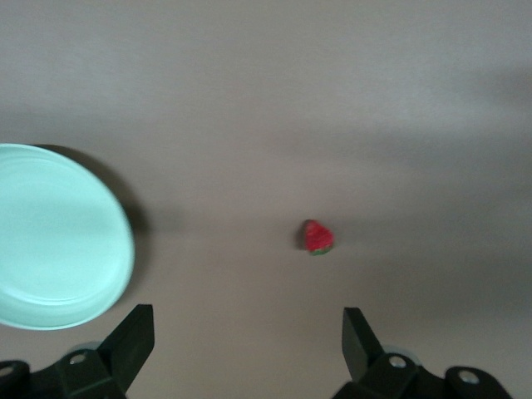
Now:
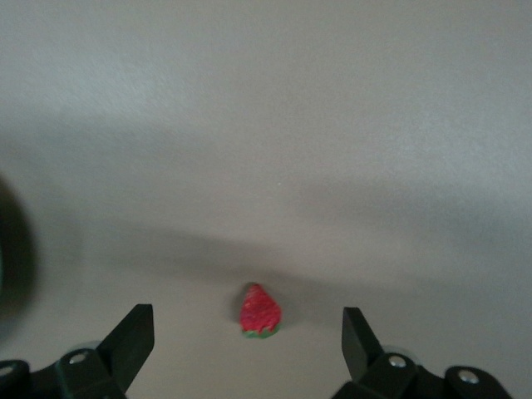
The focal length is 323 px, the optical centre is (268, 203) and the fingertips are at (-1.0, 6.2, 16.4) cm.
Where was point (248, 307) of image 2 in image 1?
[311, 235]
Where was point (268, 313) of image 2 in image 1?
[326, 236]
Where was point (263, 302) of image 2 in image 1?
[321, 230]
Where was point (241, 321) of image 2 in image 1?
[308, 245]
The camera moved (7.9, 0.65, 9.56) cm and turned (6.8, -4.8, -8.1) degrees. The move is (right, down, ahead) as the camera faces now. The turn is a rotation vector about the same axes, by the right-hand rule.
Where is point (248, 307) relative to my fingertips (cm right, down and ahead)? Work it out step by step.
In image 1: (311, 235)
Lens distortion: small
With the camera's turn undone = (311, 235) rotated by (-6.8, 4.8, 8.1) degrees = (332, 283)
Disparity in x = 332 - 248 = 84 px
Pixels from centre = 332 - 268 = 64 px
Depth = (focal length * move right - pixels from centre * move ahead) / disparity = (323 * 7.9 - 64 * 9.56) / 84 = (2551.7 - 611.84) / 84 = 1939.86 / 84 = 23.1 cm
Right of the camera = (x - centre x) * depth / focal length = (248 - 268) * 23.1 / 323 = -1.4 cm
Down from the camera = (y - centre y) * depth / focal length = (307 - 203) * 23.1 / 323 = 7.4 cm
From the fingertips = (right, down, depth) - fingertips = (-1.4, 7.4, 23.1) - (-1.0, 6.2, 16.4) = (-0.4, 1.2, 6.7) cm
Is that point where the fingertips would close? no
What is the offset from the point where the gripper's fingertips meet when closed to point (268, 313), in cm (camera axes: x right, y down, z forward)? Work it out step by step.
In image 1: (326, 236)
Lens distortion: small
With the camera's turn undone = (326, 236) rotated by (-6.8, 4.8, 8.1) degrees = (348, 286)
Disparity in x = 348 - 268 = 80 px
Pixels from centre = 348 - 268 = 80 px
Depth = (focal length * move right - pixels from centre * move ahead) / disparity = (323 * 7.9 - 80 * 9.56) / 80 = (2551.7 - 764.8) / 80 = 1786.9 / 80 = 22.3 cm
Right of the camera = (x - centre x) * depth / focal length = (268 - 268) * 22.3 / 323 = 0.0 cm
Down from the camera = (y - centre y) * depth / focal length = (313 - 203) * 22.3 / 323 = 7.6 cm
From the fingertips = (right, down, depth) - fingertips = (0.0, 7.6, 22.3) - (-1.0, 6.2, 16.4) = (1.0, 1.4, 5.9) cm
Is that point where the fingertips would close? no
